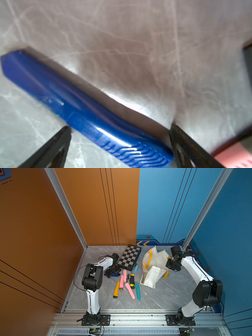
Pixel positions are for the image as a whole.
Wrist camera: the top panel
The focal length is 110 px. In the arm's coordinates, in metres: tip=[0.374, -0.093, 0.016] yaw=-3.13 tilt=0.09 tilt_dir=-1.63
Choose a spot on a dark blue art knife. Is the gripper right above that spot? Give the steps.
Dark blue art knife: at (76, 102)
Where the gripper would land: (121, 131)
Error right in the picture ~ -0.031 m
Error up in the picture ~ 0.033 m
Picture right, in the arm's axes = (cos(yaw), sin(yaw)) = (cos(-3.13), sin(-3.13)) = (-1.000, -0.012)
Picture up, in the arm's axes = (-sin(yaw), cos(yaw)) = (0.012, -1.000)
Move = error right * picture right + error up * picture up = -0.031 * (-1.000, -0.012) + 0.033 * (0.012, -1.000) = (0.031, -0.033) m
Target = tip + move = (0.374, -0.093) + (0.031, -0.033) = (0.405, -0.126) m
Length of the move = sqrt(0.031**2 + (-0.033)**2) = 0.045 m
Lined up (within 0.02 m)? 0.045 >= 0.02, so no
